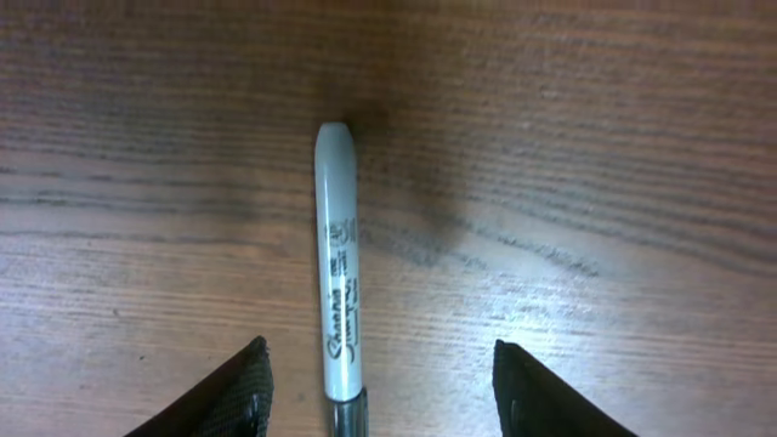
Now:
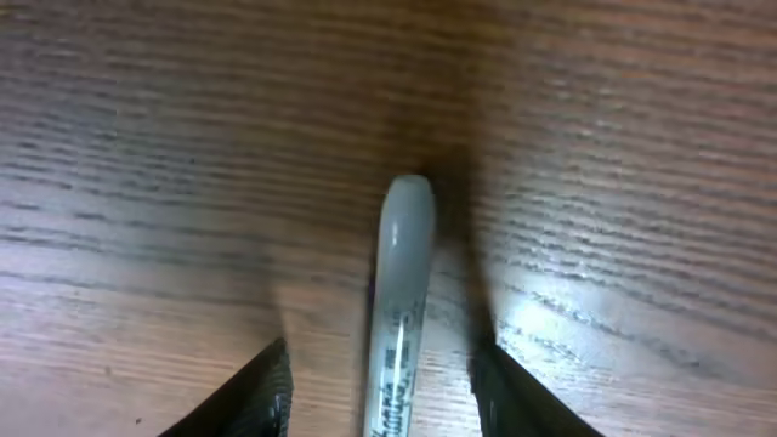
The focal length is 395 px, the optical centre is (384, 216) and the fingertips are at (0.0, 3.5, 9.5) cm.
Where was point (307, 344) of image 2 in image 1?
[275, 273]
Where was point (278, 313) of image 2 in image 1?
[249, 248]
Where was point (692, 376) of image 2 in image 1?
[578, 277]
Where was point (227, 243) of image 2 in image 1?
[206, 191]
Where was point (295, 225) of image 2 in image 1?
[256, 172]
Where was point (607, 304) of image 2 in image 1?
[501, 219]
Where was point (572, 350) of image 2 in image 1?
[482, 261]
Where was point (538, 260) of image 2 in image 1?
[442, 186]
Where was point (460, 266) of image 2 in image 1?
[383, 195]
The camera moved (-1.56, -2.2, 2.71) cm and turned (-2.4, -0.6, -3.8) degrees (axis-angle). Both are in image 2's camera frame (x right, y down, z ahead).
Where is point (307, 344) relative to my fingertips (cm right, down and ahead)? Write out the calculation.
In image 1: (275, 273)
Lens distortion: small
Corrected for the turn = (275, 273) rotated by (2.4, 0.6, 3.8) degrees = (277, 249)
Disparity in y = 249 − 344 = -95 px
Pixels from centre = 249 − 216 = 33 px
Depth = (focal length × move down − pixels from centre × move ahead) / disparity = (395 × (-2.2) − 33 × 2.71) / (-95) = (-869 − 89.43) / (-95) = -958.43 / (-95) = 10.1 cm
Right of the camera = (x − centre x) × depth / focal length = (307 − 384) × 10.1 / 395 = -2.0 cm
Down from the camera = (y − centre y) × depth / focal length = (344 − 216) × 10.1 / 395 = 3.3 cm
From the fingertips = (right, down, depth) − fingertips = (-2.0, 3.3, 10.1) − (0.0, 3.5, 9.5) = (-2.0, -0.2, 0.6) cm
Would the fingertips close on that exact spot? maybe
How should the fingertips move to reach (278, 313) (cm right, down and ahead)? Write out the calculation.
In image 1: (249, 248)
Lens distortion: small
Corrected for the turn = (249, 248) rotated by (2.4, 0.6, 3.8) degrees = (253, 223)
Disparity in y = 223 − 313 = -90 px
Pixels from centre = 223 − 216 = 7 px
Depth = (focal length × move down − pixels from centre × move ahead) / disparity = (395 × (-2.2) − 7 × 2.71) / (-90) = (-869 − 18.97) / (-90) = -887.97 / (-90) = 9.9 cm
Right of the camera = (x − centre x) × depth / focal length = (278 − 384) × 9.9 / 395 = -2.7 cm
Down from the camera = (y − centre y) × depth / focal length = (313 − 216) × 9.9 / 395 = 2.4 cm
From the fingertips = (right, down, depth) − fingertips = (-2.7, 2.4, 9.9) − (0.0, 3.5, 9.5) = (-2.7, -1.1, 0.4) cm
Would the fingertips close on that exact spot? maybe
